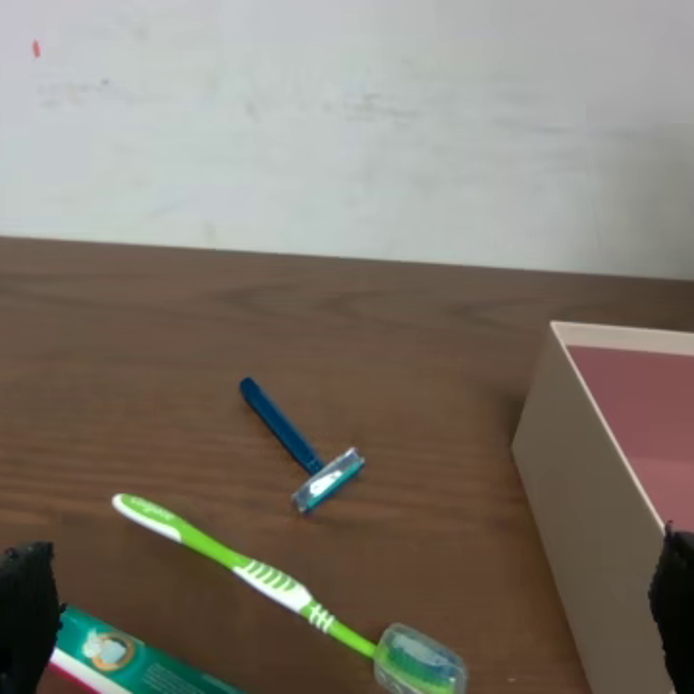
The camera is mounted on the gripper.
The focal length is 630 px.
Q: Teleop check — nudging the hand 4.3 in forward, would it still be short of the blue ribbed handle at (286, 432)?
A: yes
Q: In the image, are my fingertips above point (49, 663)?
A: yes
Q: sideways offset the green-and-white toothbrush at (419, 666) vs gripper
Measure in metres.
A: right: 0.029 m
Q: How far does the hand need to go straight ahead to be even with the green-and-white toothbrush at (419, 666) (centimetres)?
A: 9.1 cm
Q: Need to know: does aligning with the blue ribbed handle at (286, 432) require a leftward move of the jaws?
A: yes
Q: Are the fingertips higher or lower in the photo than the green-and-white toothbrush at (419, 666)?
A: higher
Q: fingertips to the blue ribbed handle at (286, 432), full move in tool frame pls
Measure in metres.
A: left: 0.034 m / down: 0.135 m / forward: 0.239 m
